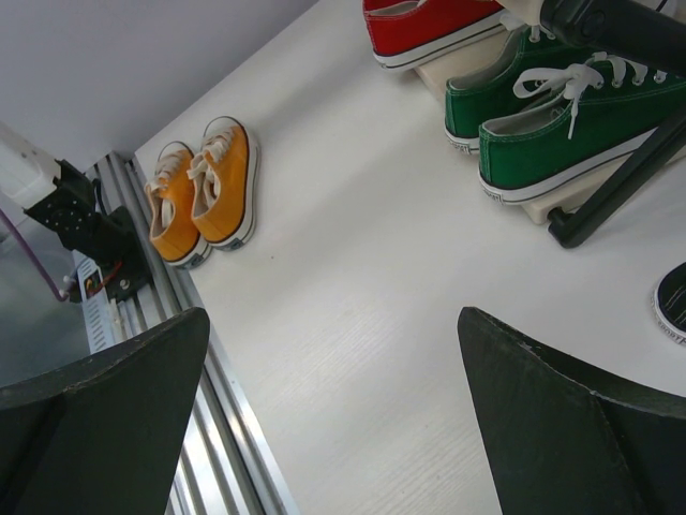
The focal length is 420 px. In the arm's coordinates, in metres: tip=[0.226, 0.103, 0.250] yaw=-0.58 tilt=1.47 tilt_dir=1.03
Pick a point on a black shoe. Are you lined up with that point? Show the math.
Black shoe: at (670, 292)
Going straight down, the gripper lands at: (446, 441)
Gap right in the picture ≈ 0.180 m
Gap up in the picture ≈ 0.082 m
Picture right, in the arm's axes = (cos(yaw), sin(yaw)) = (cos(-0.58), sin(-0.58)) = (0.836, -0.548)
Picture up, in the arm's axes = (-sin(yaw), cos(yaw)) = (0.548, 0.836)
Move = gap right × picture right + gap up × picture up = 0.180 × (0.836, -0.548) + 0.082 × (0.548, 0.836) = (0.195, -0.030) m
Goal = tip + move = (0.226, 0.103) + (0.195, -0.030) = (0.421, 0.073) m
Length of the move = √(0.195² + (-0.030)²) = 0.197 m
Lined up (within 0.02 m)? 0.197 ≥ 0.02, so no
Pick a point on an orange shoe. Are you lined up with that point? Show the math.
Orange shoe: at (222, 172)
Going straight down, the gripper lands at: (446, 441)
Gap right in the picture ≈ -0.236 m
Gap up in the picture ≈ 0.334 m
Picture right, in the arm's axes = (cos(yaw), sin(yaw)) = (cos(-0.58), sin(-0.58)) = (0.836, -0.548)
Picture up, in the arm's axes = (-sin(yaw), cos(yaw)) = (0.548, 0.836)
Move = gap right × picture right + gap up × picture up = -0.236 × (0.836, -0.548) + 0.334 × (0.548, 0.836) = (-0.014, 0.409) m
Goal = tip + move = (0.226, 0.103) + (-0.014, 0.409) = (0.212, 0.512) m
Length of the move = √((-0.014)² + 0.409²) = 0.409 m
Lined up (within 0.02 m)? 0.409 ≥ 0.02, so no
